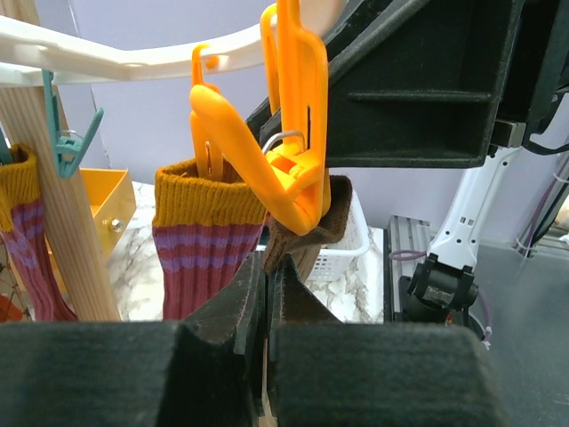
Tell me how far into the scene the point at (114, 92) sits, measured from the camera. Roughly 0.807 m.
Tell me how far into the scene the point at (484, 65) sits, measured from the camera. Roughly 0.114 m.
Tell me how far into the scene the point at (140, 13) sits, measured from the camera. Roughly 0.696 m.
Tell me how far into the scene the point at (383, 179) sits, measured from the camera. Roughly 0.794 m.
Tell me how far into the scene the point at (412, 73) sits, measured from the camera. Roughly 0.119 m.
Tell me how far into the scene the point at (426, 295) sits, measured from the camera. Roughly 0.506 m.
